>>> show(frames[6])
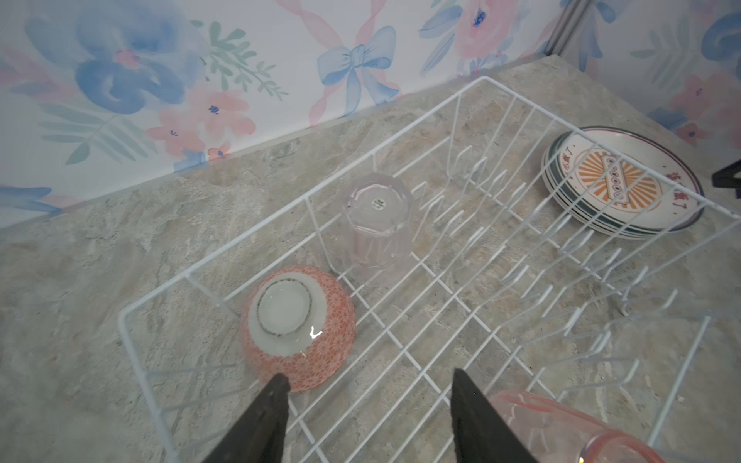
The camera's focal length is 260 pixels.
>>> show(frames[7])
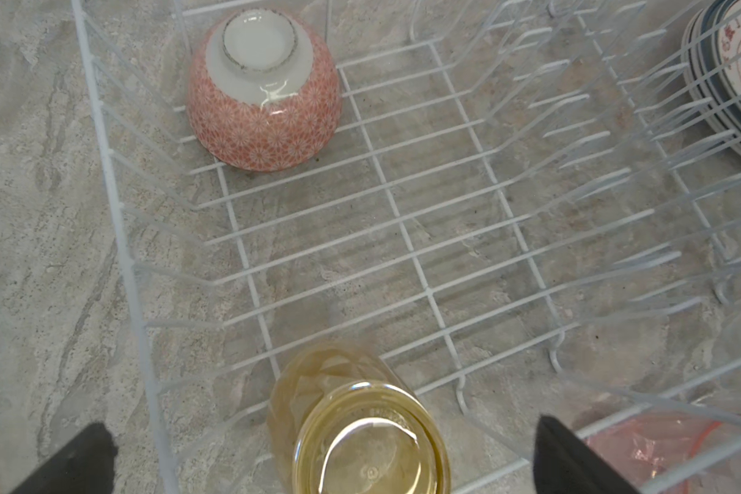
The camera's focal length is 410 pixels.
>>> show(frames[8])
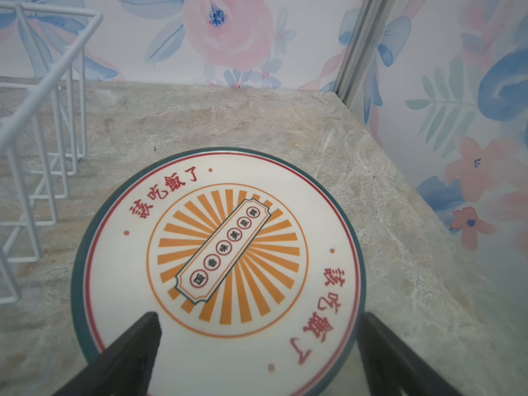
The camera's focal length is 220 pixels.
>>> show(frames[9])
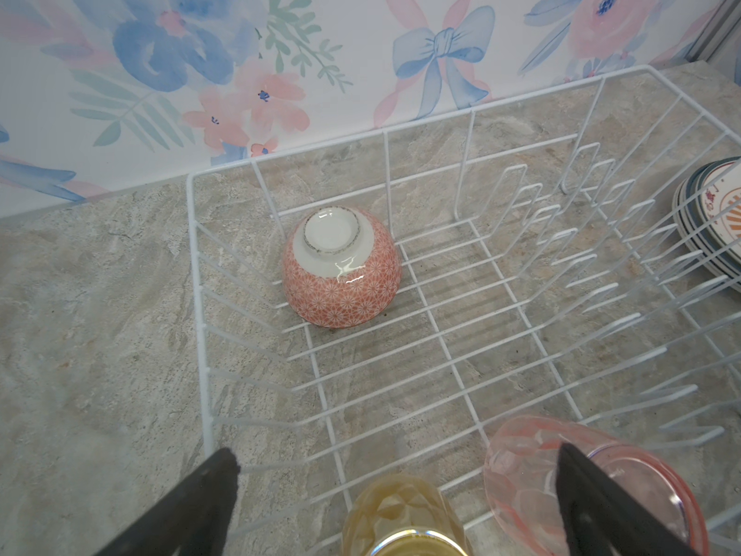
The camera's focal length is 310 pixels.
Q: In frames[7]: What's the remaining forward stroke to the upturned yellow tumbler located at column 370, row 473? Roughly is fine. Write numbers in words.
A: Four centimetres.
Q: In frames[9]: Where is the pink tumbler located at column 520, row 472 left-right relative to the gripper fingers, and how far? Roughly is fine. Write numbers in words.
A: Right by eight centimetres.
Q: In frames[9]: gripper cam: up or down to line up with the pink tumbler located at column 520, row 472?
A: Down.
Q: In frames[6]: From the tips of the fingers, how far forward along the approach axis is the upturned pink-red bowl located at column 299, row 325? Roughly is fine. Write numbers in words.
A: Ten centimetres.
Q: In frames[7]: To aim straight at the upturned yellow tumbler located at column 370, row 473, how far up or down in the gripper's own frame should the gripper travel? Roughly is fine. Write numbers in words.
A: Down by seven centimetres.
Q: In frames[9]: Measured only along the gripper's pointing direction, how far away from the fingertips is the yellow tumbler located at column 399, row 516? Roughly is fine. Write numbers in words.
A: Three centimetres.
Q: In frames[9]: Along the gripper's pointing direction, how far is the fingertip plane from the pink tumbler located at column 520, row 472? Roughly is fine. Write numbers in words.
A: Six centimetres.
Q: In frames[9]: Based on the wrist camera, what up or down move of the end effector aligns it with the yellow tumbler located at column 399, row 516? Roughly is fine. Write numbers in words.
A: Down by eight centimetres.
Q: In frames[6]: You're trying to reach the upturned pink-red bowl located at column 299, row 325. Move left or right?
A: Left.
